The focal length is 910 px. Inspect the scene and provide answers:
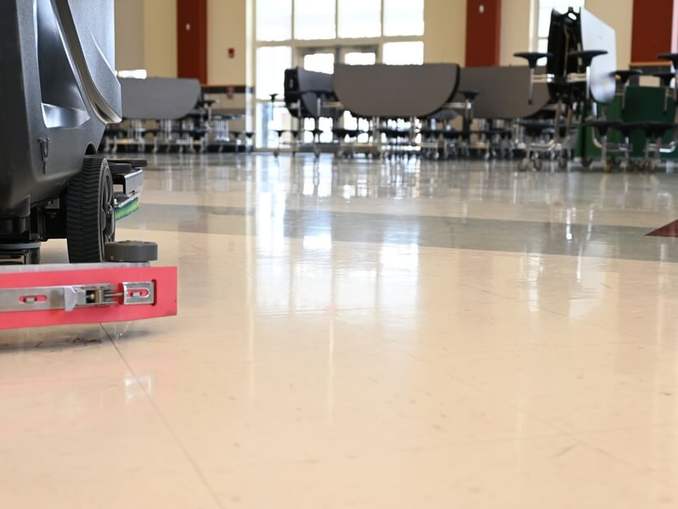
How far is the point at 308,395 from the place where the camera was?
1.15 metres

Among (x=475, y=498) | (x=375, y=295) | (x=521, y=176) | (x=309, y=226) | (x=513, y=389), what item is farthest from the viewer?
(x=521, y=176)

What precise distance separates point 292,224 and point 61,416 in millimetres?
2239

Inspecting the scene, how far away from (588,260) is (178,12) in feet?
56.9

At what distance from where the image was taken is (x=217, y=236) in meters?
2.89

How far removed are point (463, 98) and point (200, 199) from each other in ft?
27.1

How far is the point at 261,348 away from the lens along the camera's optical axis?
1.40 m

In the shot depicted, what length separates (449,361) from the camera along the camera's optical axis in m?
1.33

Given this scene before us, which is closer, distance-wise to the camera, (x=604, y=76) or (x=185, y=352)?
(x=185, y=352)

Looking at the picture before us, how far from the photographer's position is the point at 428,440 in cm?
98

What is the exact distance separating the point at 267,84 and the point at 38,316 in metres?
17.9

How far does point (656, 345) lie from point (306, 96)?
38.6ft

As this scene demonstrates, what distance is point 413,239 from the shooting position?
111 inches

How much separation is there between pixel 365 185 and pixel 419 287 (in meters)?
3.94

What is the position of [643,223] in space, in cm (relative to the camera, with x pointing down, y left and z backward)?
(-12, -115, -343)

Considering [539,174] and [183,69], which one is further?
[183,69]

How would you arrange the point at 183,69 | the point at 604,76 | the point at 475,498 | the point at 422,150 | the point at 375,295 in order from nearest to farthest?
1. the point at 475,498
2. the point at 375,295
3. the point at 604,76
4. the point at 422,150
5. the point at 183,69

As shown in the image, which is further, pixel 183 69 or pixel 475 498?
pixel 183 69

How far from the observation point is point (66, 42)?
159 cm

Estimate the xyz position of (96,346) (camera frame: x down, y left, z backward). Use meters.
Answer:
(0.14, 0.37, -1.39)

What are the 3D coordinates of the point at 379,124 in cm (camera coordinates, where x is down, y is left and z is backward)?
(-183, -56, -1277)

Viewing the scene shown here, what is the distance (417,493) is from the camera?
0.83 metres

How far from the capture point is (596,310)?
5.65 feet
